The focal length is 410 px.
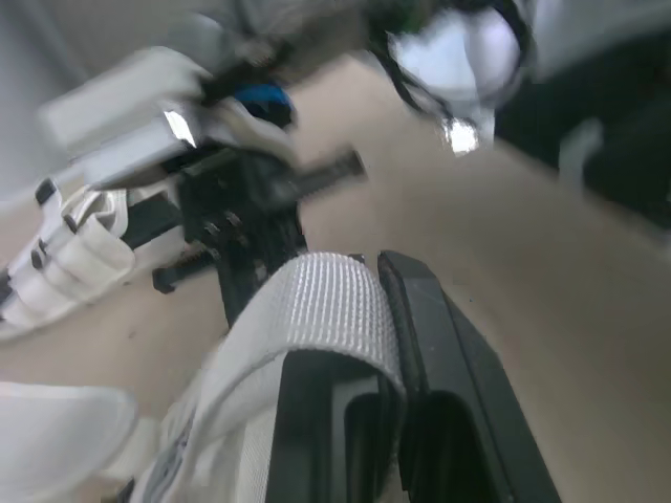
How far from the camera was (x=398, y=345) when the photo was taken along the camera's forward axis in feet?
0.217

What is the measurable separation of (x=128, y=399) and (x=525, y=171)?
0.263 metres

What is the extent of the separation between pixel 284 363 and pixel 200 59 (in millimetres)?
118

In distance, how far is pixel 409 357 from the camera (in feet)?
0.206

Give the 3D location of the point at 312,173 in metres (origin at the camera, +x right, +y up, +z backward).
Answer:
(-0.012, 0.033, -0.179)

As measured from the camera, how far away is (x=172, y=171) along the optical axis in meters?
0.156

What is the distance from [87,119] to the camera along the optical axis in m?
0.124

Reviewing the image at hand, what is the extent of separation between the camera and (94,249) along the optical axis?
32.3 centimetres

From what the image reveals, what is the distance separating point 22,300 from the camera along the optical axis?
315 millimetres

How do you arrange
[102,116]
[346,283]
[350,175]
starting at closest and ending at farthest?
[346,283] → [102,116] → [350,175]

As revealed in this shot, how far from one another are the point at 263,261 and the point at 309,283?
113 mm

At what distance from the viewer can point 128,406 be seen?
0.141 metres

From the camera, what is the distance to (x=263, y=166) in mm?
175

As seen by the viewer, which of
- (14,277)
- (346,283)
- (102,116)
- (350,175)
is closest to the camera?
(346,283)

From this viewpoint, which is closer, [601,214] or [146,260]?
[601,214]

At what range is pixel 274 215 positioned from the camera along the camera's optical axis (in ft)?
0.579

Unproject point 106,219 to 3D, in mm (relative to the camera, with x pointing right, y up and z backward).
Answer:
(-196, 26, -343)

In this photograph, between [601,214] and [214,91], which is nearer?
[214,91]

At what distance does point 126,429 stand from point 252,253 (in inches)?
3.19

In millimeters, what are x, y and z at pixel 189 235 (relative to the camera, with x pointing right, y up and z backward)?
(-64, 6, -175)

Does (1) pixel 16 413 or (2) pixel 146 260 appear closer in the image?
(1) pixel 16 413

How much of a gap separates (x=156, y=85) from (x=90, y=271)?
25.5cm
